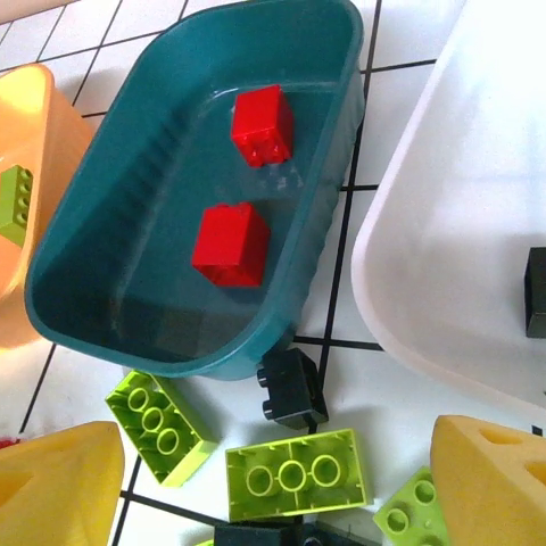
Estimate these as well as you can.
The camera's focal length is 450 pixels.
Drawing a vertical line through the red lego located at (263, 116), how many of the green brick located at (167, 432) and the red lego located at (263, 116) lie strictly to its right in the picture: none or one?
None.
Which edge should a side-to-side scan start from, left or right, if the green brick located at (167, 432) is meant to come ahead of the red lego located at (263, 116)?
Left.
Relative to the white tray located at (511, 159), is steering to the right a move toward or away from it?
Toward.
